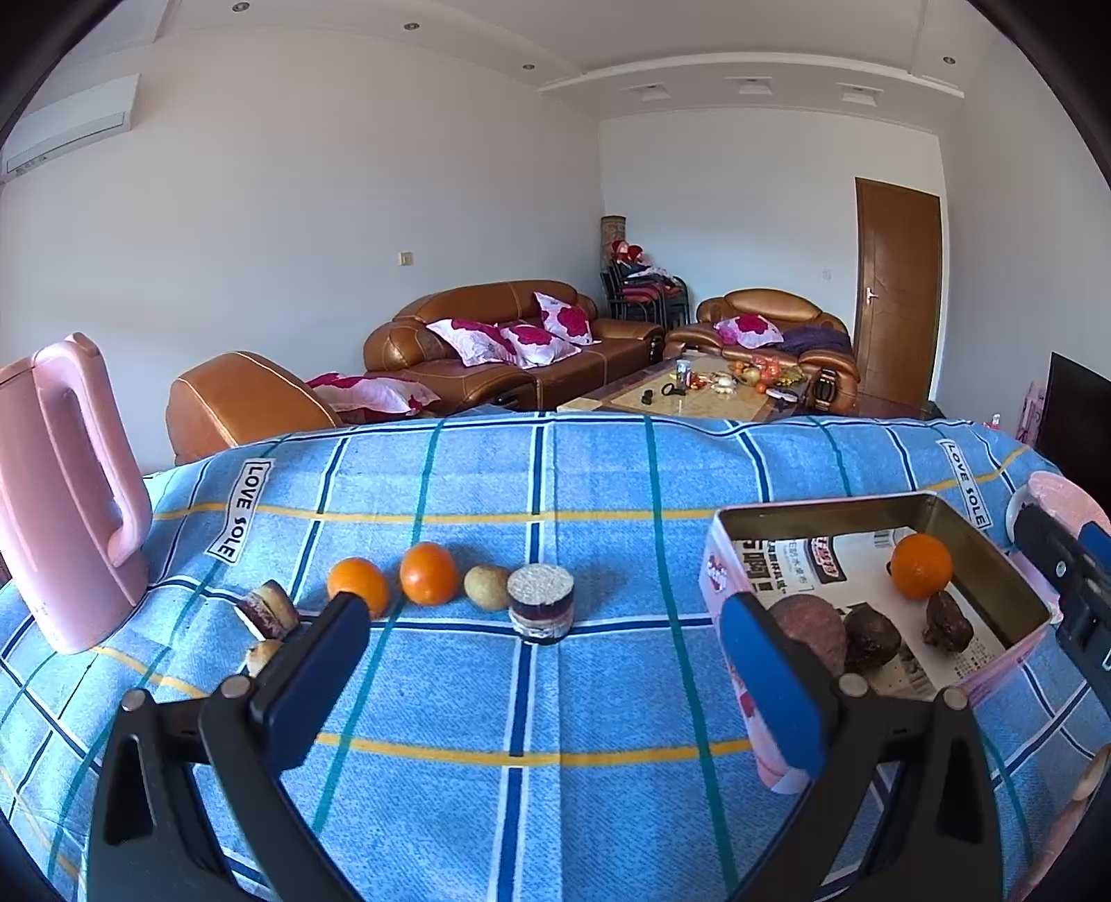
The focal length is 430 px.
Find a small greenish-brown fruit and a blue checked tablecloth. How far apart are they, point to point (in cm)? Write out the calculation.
Small greenish-brown fruit: at (487, 587), depth ≈ 21.9 cm
Blue checked tablecloth: at (555, 728), depth ≈ 15.8 cm
Difference in the image plane ≈ 5.9 cm
Depth difference = 21.9 - 15.8 = 6.1 cm
Total distance = sqrt(difference in the image plane^2 + depth difference^2) = sqrt(5.9^2 + 6.1^2) = 8.5 cm
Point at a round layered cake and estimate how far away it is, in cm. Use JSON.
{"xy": [541, 604], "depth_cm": 19.3}
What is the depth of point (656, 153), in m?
3.272
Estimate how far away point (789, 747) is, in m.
0.061
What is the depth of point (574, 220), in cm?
350.2
